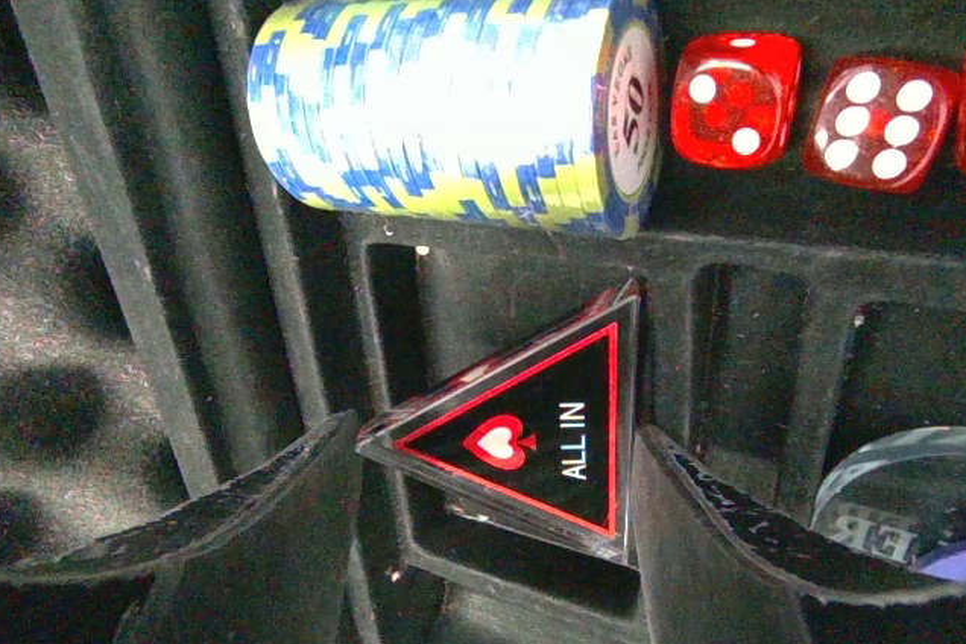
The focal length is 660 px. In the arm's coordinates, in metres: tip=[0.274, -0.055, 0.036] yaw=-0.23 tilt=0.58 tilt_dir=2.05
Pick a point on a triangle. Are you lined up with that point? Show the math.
Triangle: at (514, 436)
Where the gripper would land: (501, 433)
Gap right in the image ~ 0.005 m
Gap up in the image ~ 0.003 m
Image right, in the arm's axes = (cos(yaw), sin(yaw)) = (cos(-0.23), sin(-0.23)) = (0.974, -0.228)
Image up, in the arm's axes = (-sin(yaw), cos(yaw)) = (0.228, 0.974)
Move = gap right * image right + gap up * image up = 0.005 * (0.974, -0.228) + 0.003 * (0.228, 0.974) = (0.006, 0.002) m
New position = tip + move = (0.274, -0.055) + (0.006, 0.002) = (0.280, -0.053) m
Distance to move = sqrt(0.006**2 + 0.002**2) = 0.006 m
Lined up (within 0.02 m)? 0.006 < 0.02, so yes
